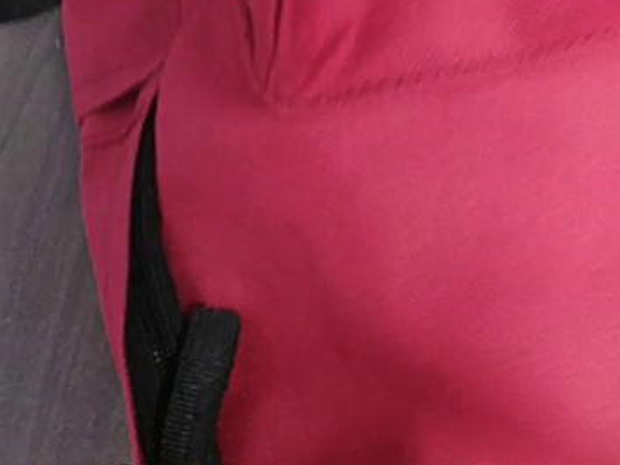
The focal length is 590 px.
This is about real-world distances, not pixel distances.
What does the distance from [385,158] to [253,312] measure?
0.044 metres

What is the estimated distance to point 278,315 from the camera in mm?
126

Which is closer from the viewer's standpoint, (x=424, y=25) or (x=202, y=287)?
(x=424, y=25)

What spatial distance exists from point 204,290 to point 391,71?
62mm

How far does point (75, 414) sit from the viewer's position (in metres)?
0.240

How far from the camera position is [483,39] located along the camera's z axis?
0.107m

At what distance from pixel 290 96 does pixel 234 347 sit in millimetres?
55

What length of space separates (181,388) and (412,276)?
0.055m

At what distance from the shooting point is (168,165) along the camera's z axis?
0.131m

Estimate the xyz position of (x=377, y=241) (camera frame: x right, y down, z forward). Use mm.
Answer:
(13, 2, 114)

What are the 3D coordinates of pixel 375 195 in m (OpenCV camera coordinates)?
(0.013, -0.007, 0.114)

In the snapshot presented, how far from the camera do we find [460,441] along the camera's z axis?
0.384 ft

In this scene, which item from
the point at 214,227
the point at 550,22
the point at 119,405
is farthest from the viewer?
the point at 119,405

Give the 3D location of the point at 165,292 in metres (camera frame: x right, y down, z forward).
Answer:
(-0.032, 0.014, 0.130)

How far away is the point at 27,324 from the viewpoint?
0.806 ft

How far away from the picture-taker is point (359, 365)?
0.122 m

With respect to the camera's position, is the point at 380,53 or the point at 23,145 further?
the point at 23,145

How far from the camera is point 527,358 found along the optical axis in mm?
109

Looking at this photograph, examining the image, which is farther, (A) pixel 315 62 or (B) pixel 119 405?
(B) pixel 119 405

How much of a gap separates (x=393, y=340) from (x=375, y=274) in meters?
0.014

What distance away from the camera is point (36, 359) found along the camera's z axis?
9.66 inches

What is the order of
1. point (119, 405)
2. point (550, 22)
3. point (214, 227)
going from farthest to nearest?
point (119, 405) → point (214, 227) → point (550, 22)

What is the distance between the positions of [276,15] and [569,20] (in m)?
0.058
